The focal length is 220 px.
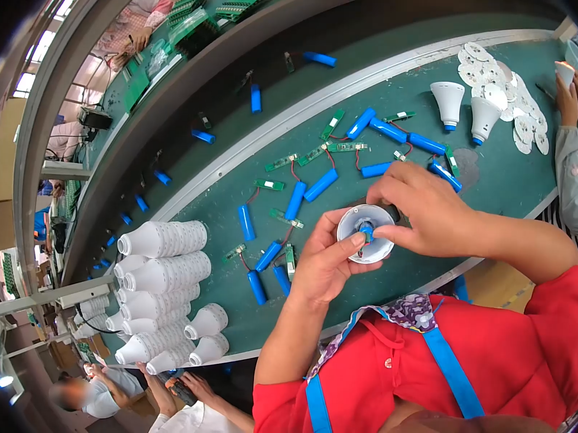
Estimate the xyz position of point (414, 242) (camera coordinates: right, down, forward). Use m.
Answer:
(0.119, 0.024, 0.187)

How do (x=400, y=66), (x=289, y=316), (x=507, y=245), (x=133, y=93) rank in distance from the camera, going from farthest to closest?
(x=133, y=93)
(x=400, y=66)
(x=289, y=316)
(x=507, y=245)

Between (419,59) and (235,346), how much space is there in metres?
0.743

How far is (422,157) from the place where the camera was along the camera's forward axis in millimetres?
316

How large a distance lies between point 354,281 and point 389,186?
226 mm

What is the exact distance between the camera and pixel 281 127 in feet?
1.285

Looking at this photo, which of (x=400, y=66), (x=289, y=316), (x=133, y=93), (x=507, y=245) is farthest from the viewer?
(x=133, y=93)

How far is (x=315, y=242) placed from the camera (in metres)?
0.256

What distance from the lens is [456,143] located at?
29.6 cm

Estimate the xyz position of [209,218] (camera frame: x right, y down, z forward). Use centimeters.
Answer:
(-16.8, 0.2, 44.8)

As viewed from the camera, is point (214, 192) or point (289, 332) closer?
point (289, 332)

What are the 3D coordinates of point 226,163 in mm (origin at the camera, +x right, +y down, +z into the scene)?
(-128, -108, 432)

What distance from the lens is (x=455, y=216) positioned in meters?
0.156

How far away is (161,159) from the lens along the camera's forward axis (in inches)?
19.60

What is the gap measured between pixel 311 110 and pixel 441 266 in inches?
14.33

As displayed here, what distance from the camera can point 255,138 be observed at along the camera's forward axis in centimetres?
41.1

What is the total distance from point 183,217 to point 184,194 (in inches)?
2.04

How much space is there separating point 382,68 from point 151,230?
49.9cm

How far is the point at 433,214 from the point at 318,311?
17.1 centimetres

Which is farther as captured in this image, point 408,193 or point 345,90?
point 345,90

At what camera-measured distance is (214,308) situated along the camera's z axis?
1.418ft

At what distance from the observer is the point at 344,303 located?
37.1 cm

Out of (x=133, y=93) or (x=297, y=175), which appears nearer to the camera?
(x=297, y=175)
